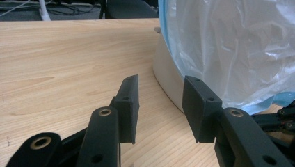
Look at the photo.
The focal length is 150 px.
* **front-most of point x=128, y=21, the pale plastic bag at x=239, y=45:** pale plastic bag at x=239, y=45
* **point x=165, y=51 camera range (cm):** 24
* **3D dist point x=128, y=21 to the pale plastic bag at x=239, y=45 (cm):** 38
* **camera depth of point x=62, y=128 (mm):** 186
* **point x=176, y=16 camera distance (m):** 0.18
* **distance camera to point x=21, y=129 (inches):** 7
